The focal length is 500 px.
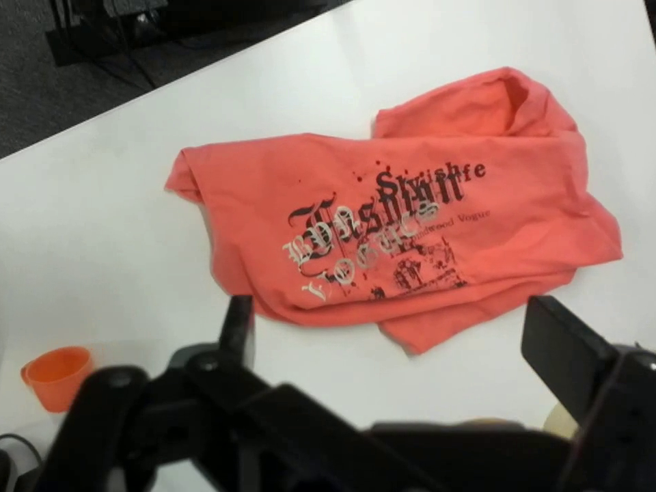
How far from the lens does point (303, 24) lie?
1.610 feet

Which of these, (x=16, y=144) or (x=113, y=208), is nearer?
(x=113, y=208)

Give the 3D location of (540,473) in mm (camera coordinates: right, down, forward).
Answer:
(36, 38, 87)

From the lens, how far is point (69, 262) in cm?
48.1

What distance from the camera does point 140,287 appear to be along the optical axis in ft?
1.640

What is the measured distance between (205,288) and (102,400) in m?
0.425

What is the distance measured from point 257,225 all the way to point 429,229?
0.589ft

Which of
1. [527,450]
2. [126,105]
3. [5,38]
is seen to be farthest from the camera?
[5,38]

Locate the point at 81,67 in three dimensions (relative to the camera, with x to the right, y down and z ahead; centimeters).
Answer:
(-57.7, -41.9, 113.5)

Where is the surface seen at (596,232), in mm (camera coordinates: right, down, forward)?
(279, -14, 547)

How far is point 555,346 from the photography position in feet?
0.474

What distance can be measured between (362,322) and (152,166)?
0.270m

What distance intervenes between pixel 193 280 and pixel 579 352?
16.86 inches

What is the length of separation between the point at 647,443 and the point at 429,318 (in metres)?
0.477

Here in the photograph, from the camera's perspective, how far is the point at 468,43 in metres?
0.530

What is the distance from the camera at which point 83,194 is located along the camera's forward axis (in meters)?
0.473

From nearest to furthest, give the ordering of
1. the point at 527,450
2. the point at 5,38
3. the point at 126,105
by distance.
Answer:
the point at 527,450 → the point at 126,105 → the point at 5,38

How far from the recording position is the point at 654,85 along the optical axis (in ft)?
1.917

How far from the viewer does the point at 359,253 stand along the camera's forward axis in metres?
0.517

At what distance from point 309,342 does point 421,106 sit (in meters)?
0.272

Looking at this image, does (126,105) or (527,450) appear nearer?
(527,450)

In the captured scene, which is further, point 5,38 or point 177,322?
point 5,38

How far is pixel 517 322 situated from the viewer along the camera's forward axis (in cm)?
59.3
